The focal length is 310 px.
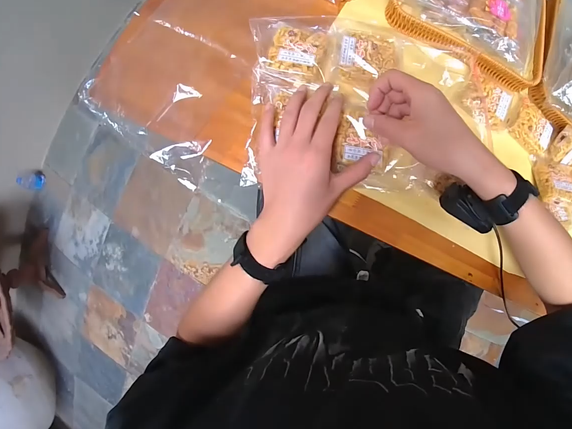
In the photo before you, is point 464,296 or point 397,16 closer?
point 397,16

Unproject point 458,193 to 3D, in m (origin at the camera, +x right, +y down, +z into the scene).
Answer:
(0.181, -0.023, 0.288)

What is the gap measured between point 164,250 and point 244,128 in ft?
2.981

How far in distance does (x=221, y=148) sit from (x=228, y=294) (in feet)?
0.576

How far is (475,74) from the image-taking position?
32.1 centimetres

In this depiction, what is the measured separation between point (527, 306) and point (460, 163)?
0.313 meters

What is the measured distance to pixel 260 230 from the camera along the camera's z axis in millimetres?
333

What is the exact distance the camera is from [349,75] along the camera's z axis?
346mm

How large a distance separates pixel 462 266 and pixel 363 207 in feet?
0.518

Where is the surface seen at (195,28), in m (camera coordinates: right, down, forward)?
(-0.149, -0.268, 0.380)

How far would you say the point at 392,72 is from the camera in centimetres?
27.4

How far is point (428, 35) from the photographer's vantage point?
0.332 m

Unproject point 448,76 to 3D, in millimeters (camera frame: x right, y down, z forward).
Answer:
(210, -192, 344)

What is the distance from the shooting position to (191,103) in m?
0.370

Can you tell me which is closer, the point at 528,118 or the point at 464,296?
the point at 528,118

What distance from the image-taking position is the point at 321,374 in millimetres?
267

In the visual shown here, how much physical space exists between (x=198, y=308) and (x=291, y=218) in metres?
0.176

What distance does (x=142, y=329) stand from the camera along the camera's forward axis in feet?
3.741

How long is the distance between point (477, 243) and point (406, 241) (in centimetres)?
10.9

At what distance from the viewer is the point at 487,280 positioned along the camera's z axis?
35.5cm
